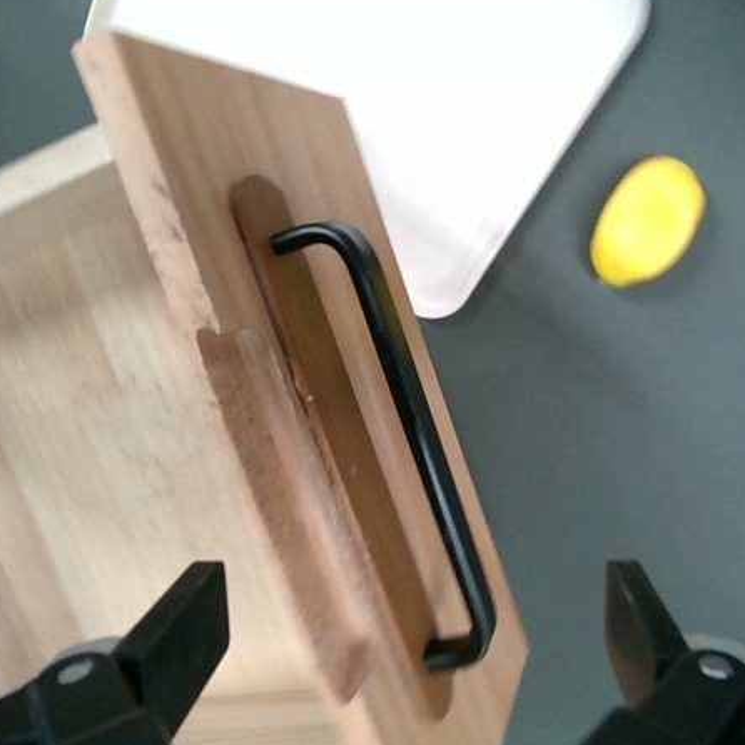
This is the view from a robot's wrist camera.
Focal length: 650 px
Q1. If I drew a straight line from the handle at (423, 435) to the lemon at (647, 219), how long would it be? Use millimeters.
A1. Approximately 245 mm

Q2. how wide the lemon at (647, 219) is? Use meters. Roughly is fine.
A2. Approximately 0.06 m

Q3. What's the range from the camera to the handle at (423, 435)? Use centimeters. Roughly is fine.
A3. Approximately 20 cm

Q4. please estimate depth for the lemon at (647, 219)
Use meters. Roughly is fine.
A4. Approximately 0.38 m

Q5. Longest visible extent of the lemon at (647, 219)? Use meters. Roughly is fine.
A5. Approximately 0.09 m

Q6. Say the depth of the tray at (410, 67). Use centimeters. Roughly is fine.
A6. Approximately 45 cm

